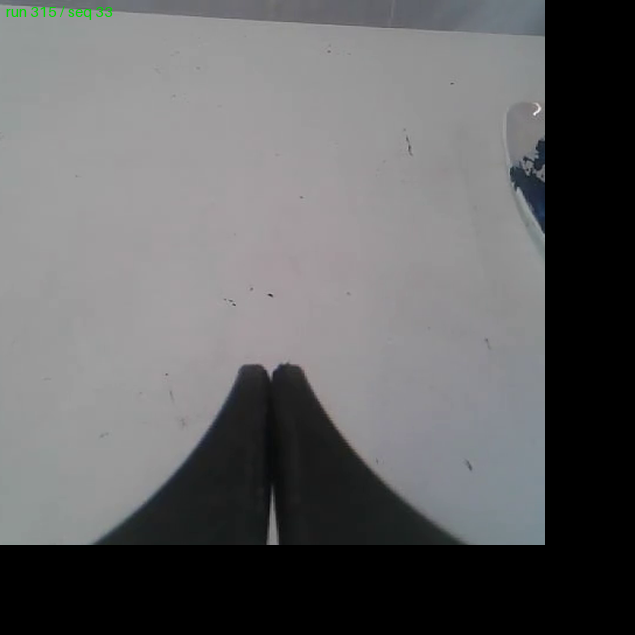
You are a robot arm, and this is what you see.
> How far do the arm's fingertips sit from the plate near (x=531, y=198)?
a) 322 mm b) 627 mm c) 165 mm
a
